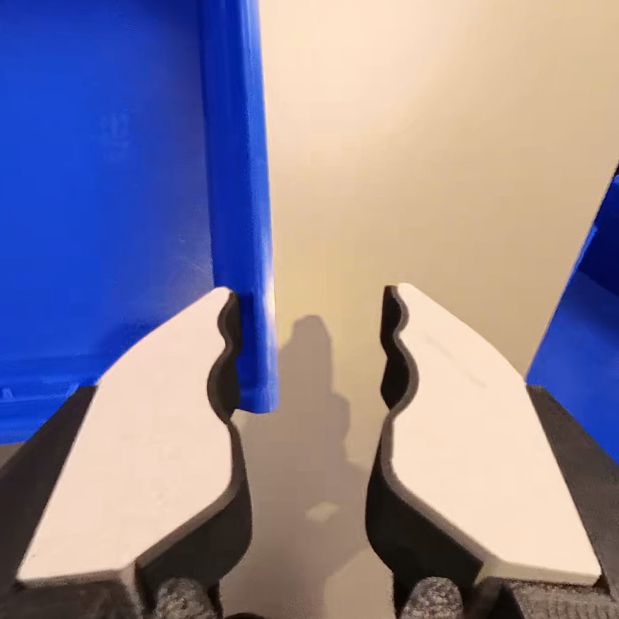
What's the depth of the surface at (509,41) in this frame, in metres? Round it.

0.25 metres.

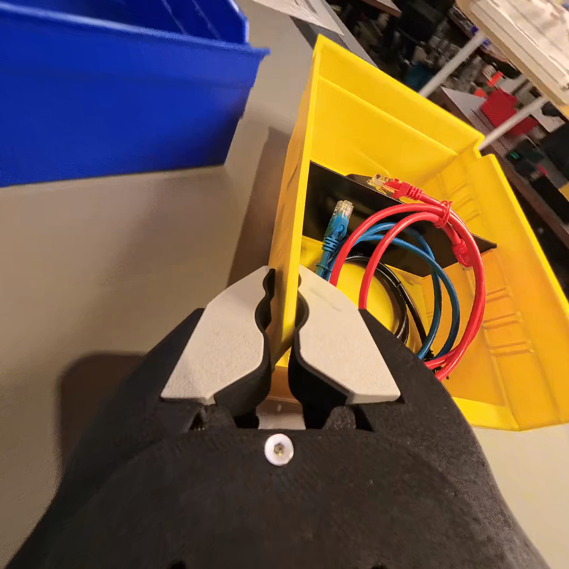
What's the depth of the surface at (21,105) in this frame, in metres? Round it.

0.13 metres.

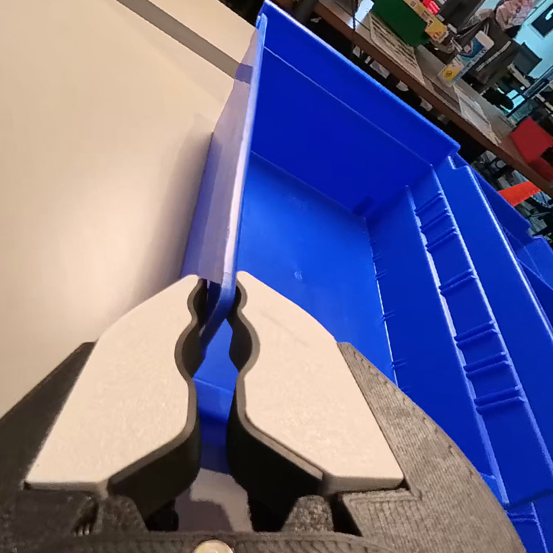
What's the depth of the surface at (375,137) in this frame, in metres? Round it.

0.37 metres.

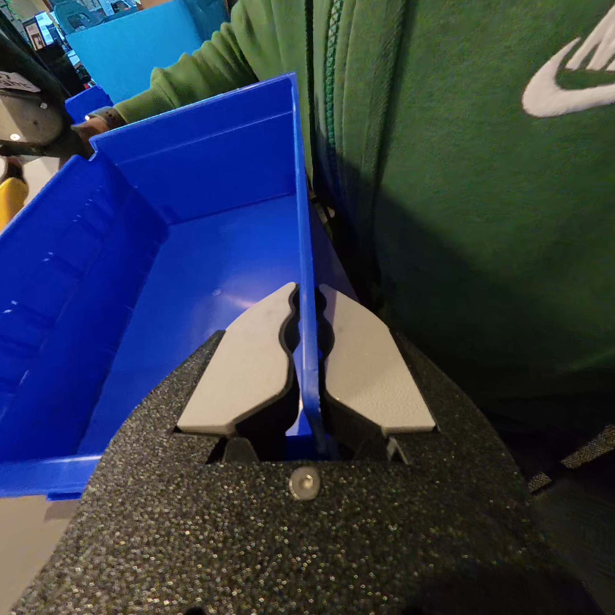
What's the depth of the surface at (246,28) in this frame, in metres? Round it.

0.30 metres.

